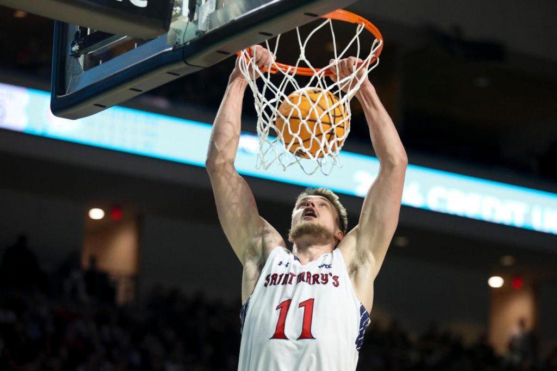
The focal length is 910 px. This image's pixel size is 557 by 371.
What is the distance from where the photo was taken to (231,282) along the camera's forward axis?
738 inches

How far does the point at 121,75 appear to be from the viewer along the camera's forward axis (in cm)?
403

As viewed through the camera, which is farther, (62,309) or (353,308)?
(62,309)

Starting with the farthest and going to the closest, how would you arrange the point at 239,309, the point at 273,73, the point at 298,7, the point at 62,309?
the point at 239,309
the point at 62,309
the point at 273,73
the point at 298,7

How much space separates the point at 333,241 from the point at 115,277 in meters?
12.1

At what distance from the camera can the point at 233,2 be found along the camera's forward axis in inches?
144

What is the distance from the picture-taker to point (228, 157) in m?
5.11

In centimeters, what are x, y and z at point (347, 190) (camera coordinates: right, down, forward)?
(117, 9, 1541)

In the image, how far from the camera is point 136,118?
13961mm

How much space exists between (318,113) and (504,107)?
17.0 metres

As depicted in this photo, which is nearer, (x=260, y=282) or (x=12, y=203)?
(x=260, y=282)

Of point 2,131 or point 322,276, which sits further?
point 2,131

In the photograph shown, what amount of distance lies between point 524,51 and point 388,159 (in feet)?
47.8

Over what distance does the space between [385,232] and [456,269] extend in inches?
647

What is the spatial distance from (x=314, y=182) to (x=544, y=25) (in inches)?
285

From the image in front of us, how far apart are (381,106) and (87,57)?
1704 mm

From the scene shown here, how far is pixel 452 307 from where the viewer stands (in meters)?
20.8

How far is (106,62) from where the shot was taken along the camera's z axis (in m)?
4.19

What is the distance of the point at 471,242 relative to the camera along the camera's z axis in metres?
17.2

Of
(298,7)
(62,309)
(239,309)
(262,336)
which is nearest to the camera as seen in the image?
(298,7)

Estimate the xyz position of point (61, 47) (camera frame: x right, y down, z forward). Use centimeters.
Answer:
(-105, -67, 439)

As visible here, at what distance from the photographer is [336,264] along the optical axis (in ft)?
15.8

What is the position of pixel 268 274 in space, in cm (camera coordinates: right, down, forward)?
(-5, 48, 484)
